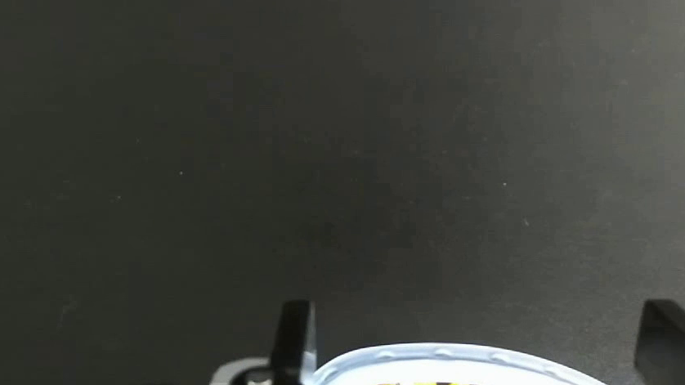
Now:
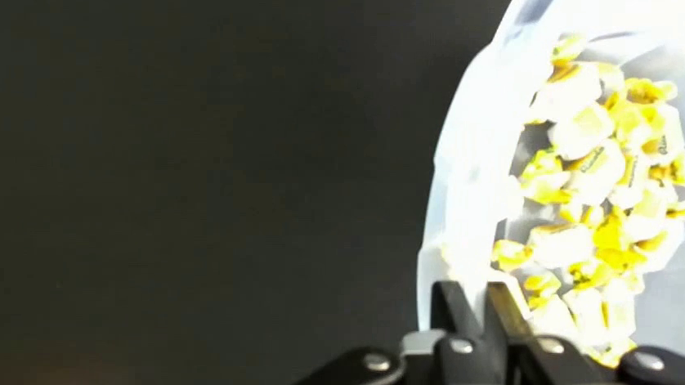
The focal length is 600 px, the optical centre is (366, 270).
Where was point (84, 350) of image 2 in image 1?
out of view
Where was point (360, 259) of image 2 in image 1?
out of view
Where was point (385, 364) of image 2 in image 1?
on the gripper
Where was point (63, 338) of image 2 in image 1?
out of view
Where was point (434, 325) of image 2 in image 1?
on the gripper
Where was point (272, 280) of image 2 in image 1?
out of view
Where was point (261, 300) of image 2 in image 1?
out of view
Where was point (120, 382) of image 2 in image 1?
out of view
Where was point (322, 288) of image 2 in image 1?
out of view
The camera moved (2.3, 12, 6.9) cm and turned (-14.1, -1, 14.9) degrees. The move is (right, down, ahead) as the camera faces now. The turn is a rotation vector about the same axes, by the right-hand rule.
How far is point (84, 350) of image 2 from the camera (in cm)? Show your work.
Match in image 1: out of view, so can't triangulate
Depth by eye ≈ 29.4 cm
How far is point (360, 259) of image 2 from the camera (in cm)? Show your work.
Match in image 1: out of view, so can't triangulate
Depth by eye ≈ 29.1 cm
